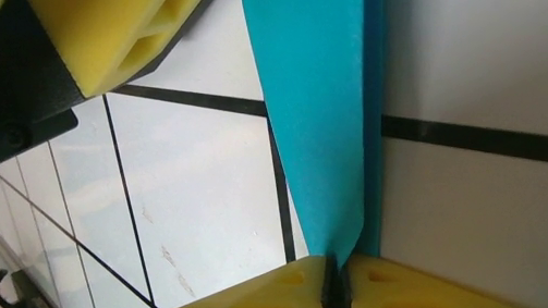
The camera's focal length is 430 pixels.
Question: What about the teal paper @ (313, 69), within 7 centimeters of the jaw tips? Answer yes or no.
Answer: Yes

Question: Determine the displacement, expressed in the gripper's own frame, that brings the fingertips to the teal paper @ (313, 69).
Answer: 0.5 centimeters to the left, then 4.5 centimeters up, then 0.7 centimeters forward

